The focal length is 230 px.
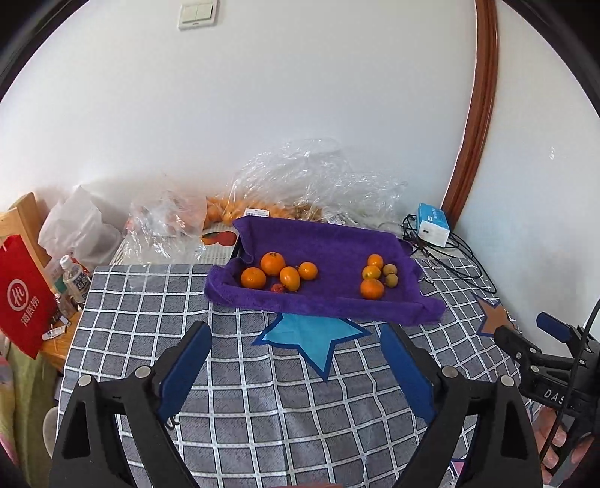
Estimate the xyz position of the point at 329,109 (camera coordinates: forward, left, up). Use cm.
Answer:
(46.1, -7.8, 36.1)

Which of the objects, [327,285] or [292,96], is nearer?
[327,285]

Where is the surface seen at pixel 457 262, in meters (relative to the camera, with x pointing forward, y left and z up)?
(0.502, -0.426, -0.005)

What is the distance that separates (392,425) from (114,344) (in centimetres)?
40.1

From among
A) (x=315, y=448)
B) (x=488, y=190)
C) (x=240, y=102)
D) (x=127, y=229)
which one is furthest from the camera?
(x=488, y=190)

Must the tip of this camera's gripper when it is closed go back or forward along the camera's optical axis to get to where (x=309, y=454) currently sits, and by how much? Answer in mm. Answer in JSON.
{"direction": "forward", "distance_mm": 60}

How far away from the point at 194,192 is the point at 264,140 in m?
0.221

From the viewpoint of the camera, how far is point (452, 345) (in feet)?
1.029

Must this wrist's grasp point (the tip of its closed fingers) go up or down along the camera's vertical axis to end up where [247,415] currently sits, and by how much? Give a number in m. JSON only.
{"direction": "down", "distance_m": 0.145}

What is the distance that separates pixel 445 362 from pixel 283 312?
0.281 m

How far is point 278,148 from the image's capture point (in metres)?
0.509

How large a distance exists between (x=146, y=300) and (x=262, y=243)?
0.248 m

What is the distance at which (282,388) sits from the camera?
0.832 ft

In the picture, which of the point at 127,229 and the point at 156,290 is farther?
the point at 127,229

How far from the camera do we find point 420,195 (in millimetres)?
646

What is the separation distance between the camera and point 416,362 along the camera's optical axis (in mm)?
78

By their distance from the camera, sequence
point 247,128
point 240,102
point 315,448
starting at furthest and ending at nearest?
1. point 247,128
2. point 240,102
3. point 315,448

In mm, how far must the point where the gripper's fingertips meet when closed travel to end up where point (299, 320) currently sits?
217

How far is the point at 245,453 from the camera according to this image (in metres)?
0.185

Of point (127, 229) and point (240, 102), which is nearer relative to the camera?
point (127, 229)

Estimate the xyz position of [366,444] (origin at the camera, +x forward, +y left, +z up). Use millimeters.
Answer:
(202, -84, -218)

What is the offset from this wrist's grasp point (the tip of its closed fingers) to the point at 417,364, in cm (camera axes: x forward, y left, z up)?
(-5.4, -4.8, -0.6)

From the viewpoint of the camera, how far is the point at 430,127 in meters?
0.503

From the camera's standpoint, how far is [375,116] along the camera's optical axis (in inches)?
18.92

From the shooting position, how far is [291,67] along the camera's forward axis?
0.383 metres

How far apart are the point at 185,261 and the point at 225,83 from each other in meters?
0.400

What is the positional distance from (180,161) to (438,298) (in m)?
0.656
